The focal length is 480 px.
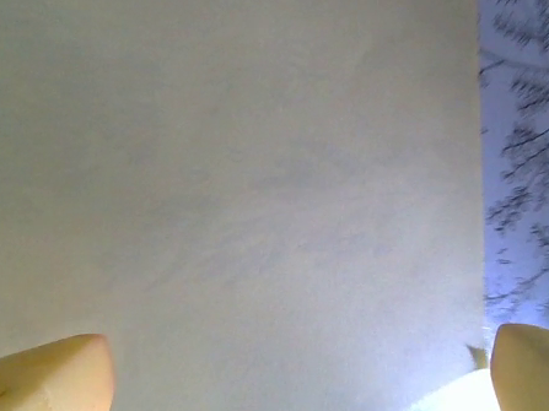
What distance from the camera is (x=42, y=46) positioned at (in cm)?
9.0

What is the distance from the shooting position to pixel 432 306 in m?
0.152

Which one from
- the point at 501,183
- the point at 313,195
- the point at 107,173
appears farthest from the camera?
the point at 501,183

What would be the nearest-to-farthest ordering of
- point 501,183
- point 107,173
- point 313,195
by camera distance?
point 107,173
point 313,195
point 501,183

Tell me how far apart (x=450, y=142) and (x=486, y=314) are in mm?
67

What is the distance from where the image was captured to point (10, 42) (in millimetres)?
88

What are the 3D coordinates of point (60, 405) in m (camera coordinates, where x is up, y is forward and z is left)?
(-0.032, 0.079, 0.034)

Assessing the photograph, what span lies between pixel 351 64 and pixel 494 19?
4.8 cm

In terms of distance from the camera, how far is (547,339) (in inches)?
3.20

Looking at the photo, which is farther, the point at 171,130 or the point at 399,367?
the point at 399,367

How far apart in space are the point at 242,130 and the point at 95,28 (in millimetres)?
37

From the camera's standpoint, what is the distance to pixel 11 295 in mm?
102

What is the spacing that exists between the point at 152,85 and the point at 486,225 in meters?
0.111

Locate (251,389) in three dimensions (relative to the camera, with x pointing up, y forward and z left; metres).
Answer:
(-0.050, 0.134, 0.006)

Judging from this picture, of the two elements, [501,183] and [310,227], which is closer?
[310,227]

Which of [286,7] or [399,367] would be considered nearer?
[286,7]

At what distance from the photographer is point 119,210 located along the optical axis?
105mm

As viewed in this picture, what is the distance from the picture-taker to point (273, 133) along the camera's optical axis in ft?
0.371

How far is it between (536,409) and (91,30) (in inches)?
4.13

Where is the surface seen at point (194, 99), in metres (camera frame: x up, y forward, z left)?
(0.023, 0.104, 0.017)

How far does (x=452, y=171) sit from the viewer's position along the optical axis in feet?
0.455

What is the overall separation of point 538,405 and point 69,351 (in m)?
0.079

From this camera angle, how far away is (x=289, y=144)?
11.6 cm
